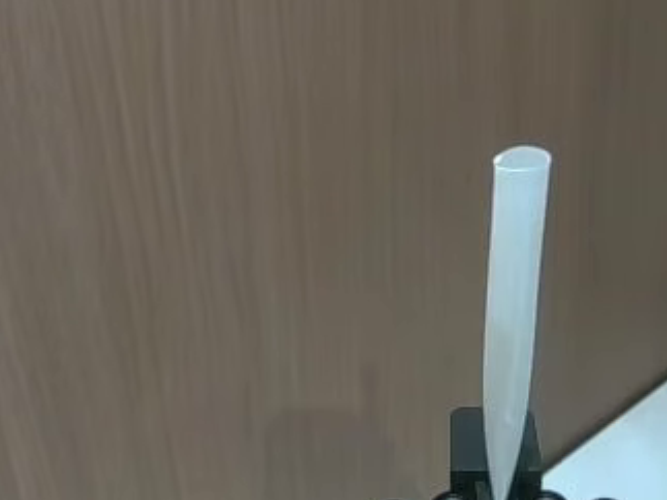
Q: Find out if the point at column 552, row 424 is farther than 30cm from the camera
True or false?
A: True
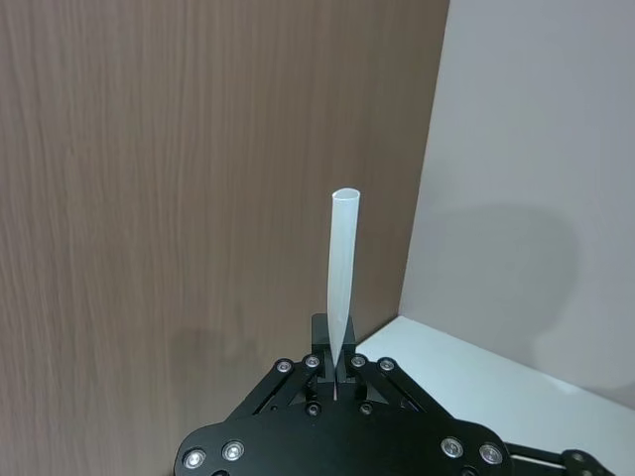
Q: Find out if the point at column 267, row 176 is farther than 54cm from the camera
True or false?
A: False
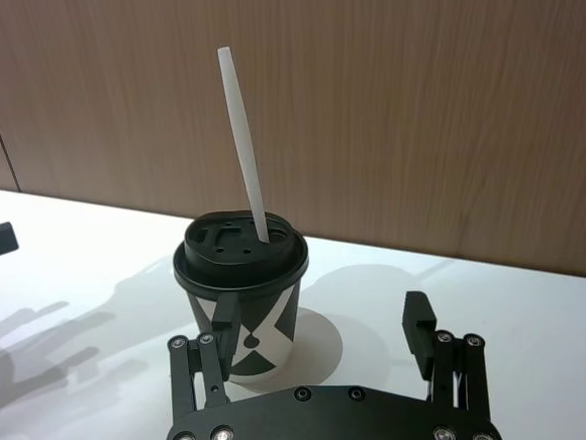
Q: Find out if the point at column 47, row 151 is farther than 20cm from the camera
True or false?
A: True
